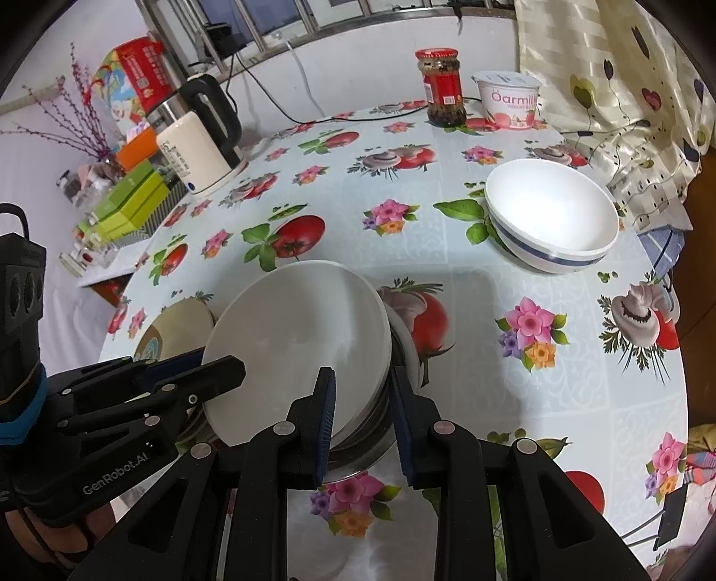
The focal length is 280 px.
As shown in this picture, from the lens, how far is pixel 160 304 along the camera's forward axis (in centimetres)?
32.4

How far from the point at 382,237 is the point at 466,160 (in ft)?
0.56

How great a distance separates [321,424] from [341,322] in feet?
0.29

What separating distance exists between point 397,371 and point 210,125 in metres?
0.55

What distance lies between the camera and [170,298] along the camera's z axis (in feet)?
1.05

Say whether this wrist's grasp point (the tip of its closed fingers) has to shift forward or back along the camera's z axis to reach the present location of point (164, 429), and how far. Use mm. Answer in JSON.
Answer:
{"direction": "back", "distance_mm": 50}

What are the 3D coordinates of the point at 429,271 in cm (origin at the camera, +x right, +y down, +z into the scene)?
(6.0, -2.7, 22.3)

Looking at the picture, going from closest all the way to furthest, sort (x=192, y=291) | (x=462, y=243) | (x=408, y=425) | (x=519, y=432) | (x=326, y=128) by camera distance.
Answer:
(x=408, y=425) < (x=519, y=432) < (x=462, y=243) < (x=192, y=291) < (x=326, y=128)

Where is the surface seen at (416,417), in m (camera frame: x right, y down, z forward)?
(0.020, 0.038, 0.085)

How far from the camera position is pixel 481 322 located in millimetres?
186

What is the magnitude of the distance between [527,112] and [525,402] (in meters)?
0.42

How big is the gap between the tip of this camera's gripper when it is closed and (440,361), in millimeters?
76

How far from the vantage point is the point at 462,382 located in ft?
0.55

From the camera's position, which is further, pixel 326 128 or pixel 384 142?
pixel 326 128

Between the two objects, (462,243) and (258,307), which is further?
(462,243)

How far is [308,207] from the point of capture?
324 mm

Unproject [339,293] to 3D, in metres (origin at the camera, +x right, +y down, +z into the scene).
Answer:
(-0.011, -0.006, 0.161)

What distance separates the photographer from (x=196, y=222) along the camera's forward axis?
418 millimetres

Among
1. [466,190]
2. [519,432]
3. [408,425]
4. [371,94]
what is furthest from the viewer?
[371,94]

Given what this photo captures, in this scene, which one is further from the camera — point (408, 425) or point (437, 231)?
point (437, 231)

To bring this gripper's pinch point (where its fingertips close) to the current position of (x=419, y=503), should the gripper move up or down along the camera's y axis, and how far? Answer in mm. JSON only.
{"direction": "down", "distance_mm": 87}

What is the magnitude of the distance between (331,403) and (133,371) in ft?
0.40

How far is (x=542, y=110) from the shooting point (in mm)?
372

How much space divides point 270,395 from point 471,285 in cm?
16.8

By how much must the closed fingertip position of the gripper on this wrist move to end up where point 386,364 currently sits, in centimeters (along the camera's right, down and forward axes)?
(1.1, -1.1, -1.6)

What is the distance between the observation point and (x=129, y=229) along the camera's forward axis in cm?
48.4

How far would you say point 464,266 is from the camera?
216mm
